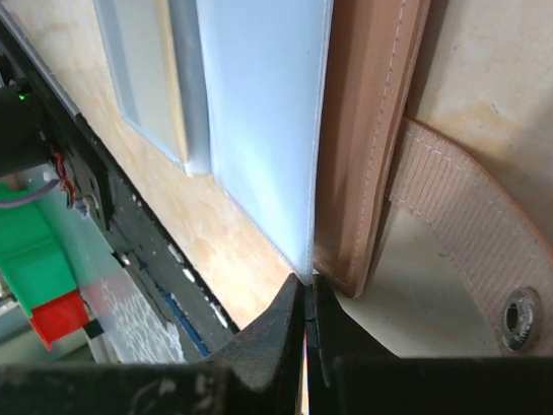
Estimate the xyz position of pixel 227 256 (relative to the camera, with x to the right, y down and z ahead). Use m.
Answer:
(-0.022, 0.023, 0.207)

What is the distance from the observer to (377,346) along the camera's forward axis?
8.3cm

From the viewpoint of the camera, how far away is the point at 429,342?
115 millimetres

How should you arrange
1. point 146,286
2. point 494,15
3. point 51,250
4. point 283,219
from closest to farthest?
point 494,15, point 283,219, point 146,286, point 51,250

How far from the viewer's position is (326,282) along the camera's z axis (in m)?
0.13

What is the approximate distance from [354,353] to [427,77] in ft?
0.18

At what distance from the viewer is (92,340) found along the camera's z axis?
2.431 feet

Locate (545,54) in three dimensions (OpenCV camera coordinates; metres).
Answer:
(0.042, -0.024, 0.065)

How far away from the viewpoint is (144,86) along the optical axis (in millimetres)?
173

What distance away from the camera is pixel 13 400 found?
33mm

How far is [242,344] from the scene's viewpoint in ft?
0.29

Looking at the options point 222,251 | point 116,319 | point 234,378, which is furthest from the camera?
point 116,319

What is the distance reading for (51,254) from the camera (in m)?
0.68

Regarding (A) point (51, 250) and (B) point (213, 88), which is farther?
(A) point (51, 250)

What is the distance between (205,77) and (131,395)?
12.7cm

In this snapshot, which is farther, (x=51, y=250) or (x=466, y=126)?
(x=51, y=250)

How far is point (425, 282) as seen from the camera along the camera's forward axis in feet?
0.35

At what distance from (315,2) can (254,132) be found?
0.162 feet

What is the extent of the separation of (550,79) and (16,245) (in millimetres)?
738

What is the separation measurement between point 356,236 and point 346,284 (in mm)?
22

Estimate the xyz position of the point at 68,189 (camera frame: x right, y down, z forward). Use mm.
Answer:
(-171, -15, 380)

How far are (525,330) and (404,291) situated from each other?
0.114 ft

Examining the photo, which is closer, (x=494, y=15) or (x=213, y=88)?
(x=494, y=15)
